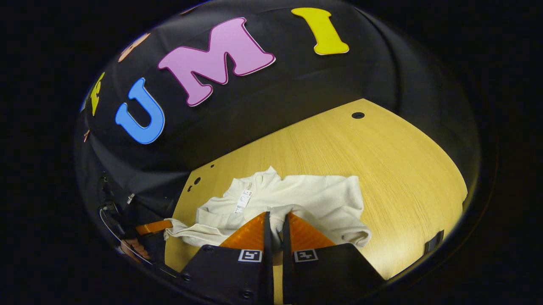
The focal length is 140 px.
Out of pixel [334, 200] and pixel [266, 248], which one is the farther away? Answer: Farther: pixel [334, 200]
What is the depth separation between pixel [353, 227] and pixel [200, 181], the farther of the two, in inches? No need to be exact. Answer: Pixel [200, 181] sits 17 in further back.
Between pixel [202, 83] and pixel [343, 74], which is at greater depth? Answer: Pixel [343, 74] is more distant.
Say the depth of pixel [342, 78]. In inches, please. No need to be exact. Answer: 17 in.
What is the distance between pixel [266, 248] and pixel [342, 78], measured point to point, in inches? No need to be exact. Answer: They're about 26 in apart.
